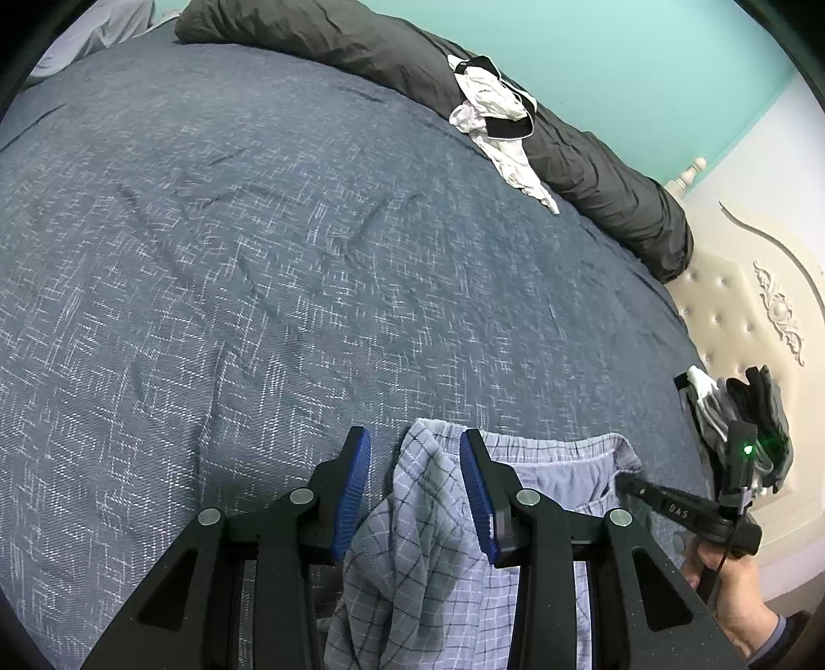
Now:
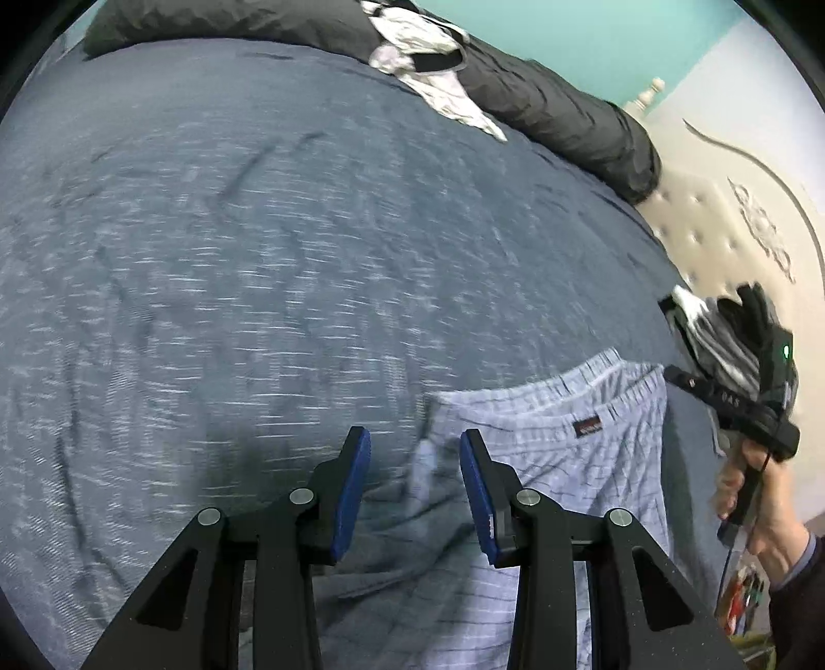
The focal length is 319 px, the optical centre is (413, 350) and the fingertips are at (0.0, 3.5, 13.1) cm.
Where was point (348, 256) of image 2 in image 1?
[451, 318]
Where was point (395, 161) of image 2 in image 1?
[477, 232]
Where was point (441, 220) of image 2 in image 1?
[513, 295]
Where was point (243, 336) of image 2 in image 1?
[381, 371]
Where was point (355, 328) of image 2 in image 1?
[458, 379]
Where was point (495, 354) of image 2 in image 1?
[546, 413]
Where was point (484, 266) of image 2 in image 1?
[542, 339]
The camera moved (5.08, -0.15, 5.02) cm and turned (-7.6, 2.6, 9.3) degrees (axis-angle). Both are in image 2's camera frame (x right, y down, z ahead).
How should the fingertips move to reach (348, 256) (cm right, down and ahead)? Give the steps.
Same point in image 1: (451, 318)
Lens distortion: small
Corrected for the turn = (451, 318) rotated by (7.6, -2.6, -9.3) degrees = (428, 270)
Disparity in x = 428 - 348 = 80 px
Pixels from centre = 428 - 413 = 15 px
Depth = (focal length · move right - pixels from centre · move ahead) / disparity = (319 · 5.08 - 15 · 5.02) / 80 = (1620.52 - 75.3) / 80 = 1545.22 / 80 = 19.3 cm
Right of the camera ≈ -4.1 cm
Down from the camera ≈ -6.0 cm
Offset = (right, down, depth) - fingertips = (-4.1, -6.0, 19.3) - (0.0, 3.5, 13.1) = (-4.1, -9.5, 6.2) cm
Between the fingers? no
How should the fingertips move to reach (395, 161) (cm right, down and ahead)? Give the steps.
Same point in image 1: (477, 232)
Lens distortion: too large to triangulate
Estimated depth ≈ 27.6 cm
Right of the camera ≈ -1.8 cm
Down from the camera ≈ -18.8 cm
Offset = (right, down, depth) - fingertips = (-1.8, -18.8, 27.6) - (0.0, 3.5, 13.1) = (-1.8, -22.3, 14.5) cm
Between the fingers? no
